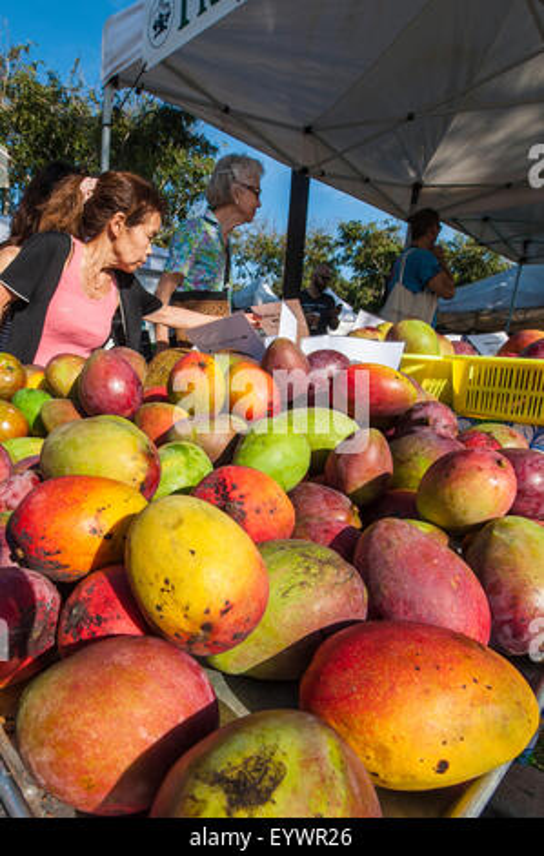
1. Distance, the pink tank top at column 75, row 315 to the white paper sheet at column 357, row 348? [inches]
As the crow flies, the pink tank top at column 75, row 315 to the white paper sheet at column 357, row 348 is 33.4 in.
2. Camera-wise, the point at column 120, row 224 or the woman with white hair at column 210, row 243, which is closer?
Looking at the point at column 120, row 224 and the woman with white hair at column 210, row 243, the camera sits closer to the point at column 120, row 224.
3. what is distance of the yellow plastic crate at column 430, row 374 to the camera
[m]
The yellow plastic crate at column 430, row 374 sits 1.608 m from the camera.
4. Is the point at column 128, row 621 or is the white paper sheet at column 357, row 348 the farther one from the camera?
In this photo, of the point at column 128, row 621 and the white paper sheet at column 357, row 348, the more distant one is the white paper sheet at column 357, row 348.
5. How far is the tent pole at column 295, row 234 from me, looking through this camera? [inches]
From the viewpoint of this photo, the tent pole at column 295, row 234 is 152.2 in away.
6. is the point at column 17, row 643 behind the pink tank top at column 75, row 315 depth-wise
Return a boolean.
False
